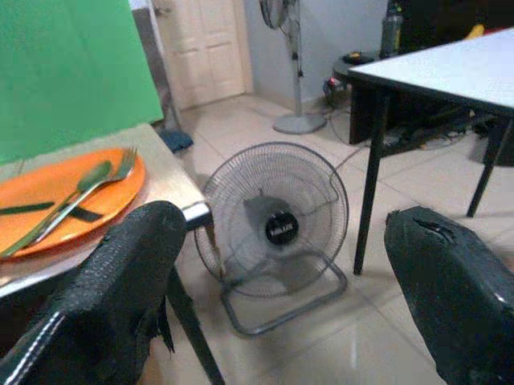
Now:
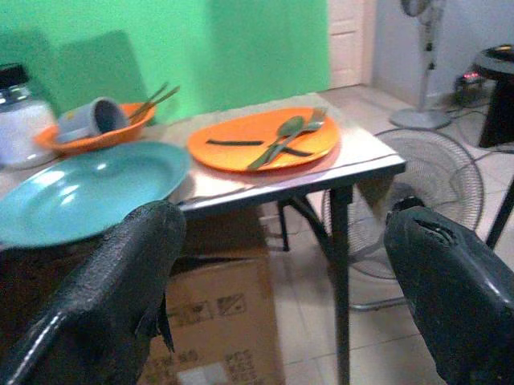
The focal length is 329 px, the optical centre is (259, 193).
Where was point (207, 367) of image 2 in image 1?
out of view
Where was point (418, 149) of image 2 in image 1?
[281, 163]
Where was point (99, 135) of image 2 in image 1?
out of view
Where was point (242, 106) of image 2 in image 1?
[56, 150]
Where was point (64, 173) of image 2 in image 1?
out of view
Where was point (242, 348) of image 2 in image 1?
out of view
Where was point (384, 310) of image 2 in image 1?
[276, 330]
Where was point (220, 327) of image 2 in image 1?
out of view
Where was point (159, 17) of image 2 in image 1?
out of view
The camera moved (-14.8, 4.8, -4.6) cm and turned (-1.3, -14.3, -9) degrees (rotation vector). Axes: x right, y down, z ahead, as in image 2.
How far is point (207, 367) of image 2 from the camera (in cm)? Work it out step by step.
Match in image 1: out of view, so can't triangulate
Depth ≈ 68.4 cm
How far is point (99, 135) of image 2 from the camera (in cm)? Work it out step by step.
Match in image 1: out of view, so can't triangulate
Depth ≈ 48.6 cm
